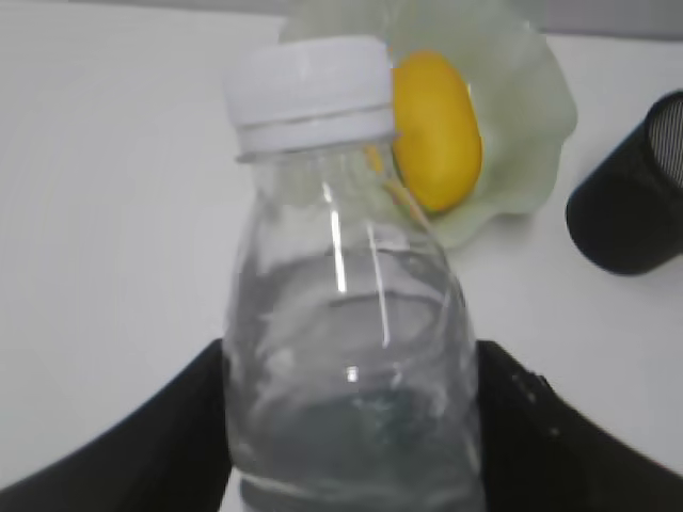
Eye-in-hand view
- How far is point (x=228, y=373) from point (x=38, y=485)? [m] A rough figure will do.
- Approximately 0.04m.
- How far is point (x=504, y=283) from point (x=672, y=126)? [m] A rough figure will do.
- Approximately 0.14m.
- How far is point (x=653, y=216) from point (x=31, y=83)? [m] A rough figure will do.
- Approximately 0.43m.
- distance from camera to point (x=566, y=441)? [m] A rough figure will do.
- The camera is 0.08m from point (x=566, y=441).
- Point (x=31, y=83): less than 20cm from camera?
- No.
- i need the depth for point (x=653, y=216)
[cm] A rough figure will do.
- Maybe 31cm.
